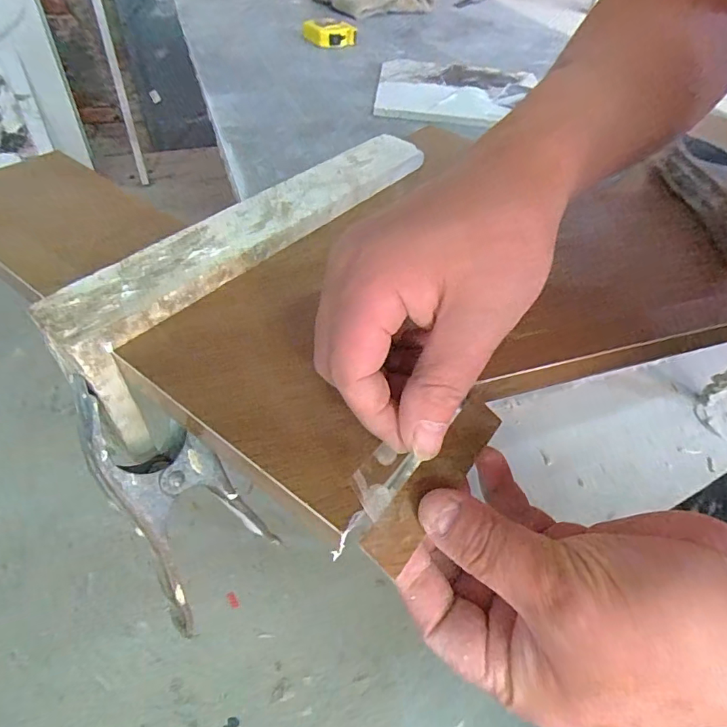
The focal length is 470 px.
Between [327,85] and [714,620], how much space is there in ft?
1.927

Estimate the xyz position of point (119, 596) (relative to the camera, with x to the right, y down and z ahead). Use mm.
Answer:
(-442, 421, 853)

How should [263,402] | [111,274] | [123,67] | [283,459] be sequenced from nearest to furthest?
[283,459], [263,402], [111,274], [123,67]

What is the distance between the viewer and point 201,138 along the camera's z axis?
238.9 centimetres

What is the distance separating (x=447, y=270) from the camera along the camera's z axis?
172mm

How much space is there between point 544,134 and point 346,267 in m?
0.097

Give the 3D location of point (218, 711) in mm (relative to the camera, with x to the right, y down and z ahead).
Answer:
(-239, 570, 774)

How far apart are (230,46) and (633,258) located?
59.1cm

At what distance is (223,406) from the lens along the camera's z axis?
22.2 cm

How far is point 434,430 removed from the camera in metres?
0.192

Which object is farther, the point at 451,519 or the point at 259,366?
the point at 259,366

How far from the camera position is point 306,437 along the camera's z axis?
0.214 m

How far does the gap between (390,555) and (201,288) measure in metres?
0.175

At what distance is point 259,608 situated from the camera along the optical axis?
2.891 ft

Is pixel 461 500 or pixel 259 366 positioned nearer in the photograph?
pixel 461 500

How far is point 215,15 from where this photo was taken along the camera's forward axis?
0.719 m

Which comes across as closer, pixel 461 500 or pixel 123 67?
pixel 461 500

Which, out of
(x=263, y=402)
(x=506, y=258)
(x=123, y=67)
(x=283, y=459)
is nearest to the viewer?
(x=506, y=258)

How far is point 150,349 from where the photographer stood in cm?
24.3

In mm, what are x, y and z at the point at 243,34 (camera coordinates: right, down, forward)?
(-170, -467, 670)

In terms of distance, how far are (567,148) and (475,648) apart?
0.199m

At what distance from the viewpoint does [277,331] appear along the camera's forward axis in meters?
0.259

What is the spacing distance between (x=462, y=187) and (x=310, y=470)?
133mm
